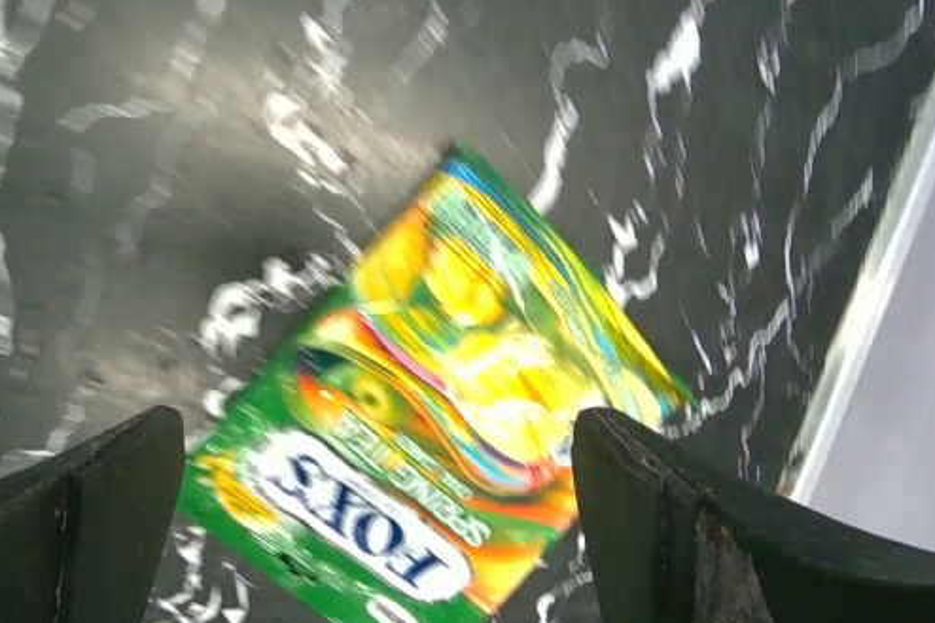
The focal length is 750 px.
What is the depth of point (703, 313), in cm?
30.4
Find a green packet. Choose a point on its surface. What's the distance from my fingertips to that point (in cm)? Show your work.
Where the fingertips would meet: pixel (379, 420), depth ≈ 14.9 cm
Green packet: pixel (387, 472), depth ≈ 27.2 cm
Forward = object depth − fingertip depth = 27.2 − 14.9 = 12.3 cm
Right of the fingertips ≈ -0.4 cm
Down from the fingertips ≈ 3.3 cm
Straight-line distance = √(forward² + right² + down²) = √(12.3² + (-0.4)² + 3.3²) = 12.7 cm
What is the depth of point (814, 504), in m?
0.335
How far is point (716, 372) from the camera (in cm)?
31.1
